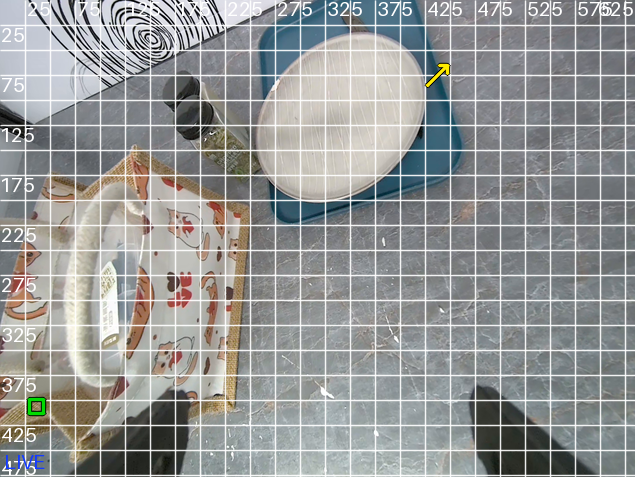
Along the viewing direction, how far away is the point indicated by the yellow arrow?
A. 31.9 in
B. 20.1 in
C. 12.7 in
C
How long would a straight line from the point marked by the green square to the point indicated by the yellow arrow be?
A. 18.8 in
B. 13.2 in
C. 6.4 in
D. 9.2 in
A
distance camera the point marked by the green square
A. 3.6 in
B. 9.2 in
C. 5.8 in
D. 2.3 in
B
